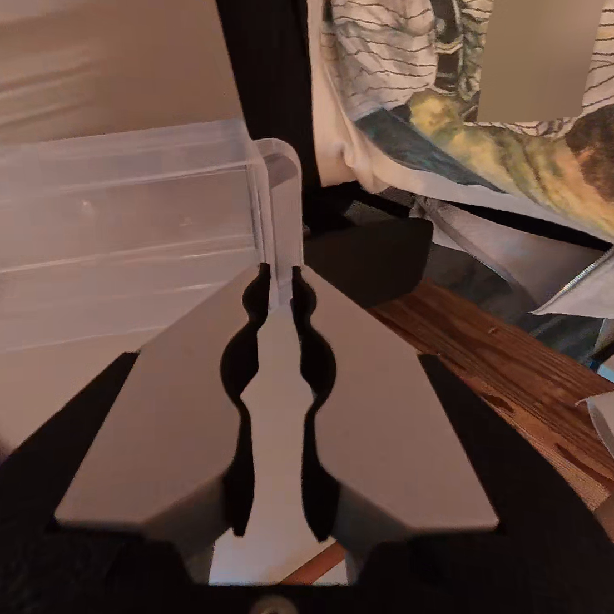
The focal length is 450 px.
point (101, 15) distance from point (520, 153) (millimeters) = 252
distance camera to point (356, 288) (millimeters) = 481
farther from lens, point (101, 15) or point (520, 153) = point (520, 153)
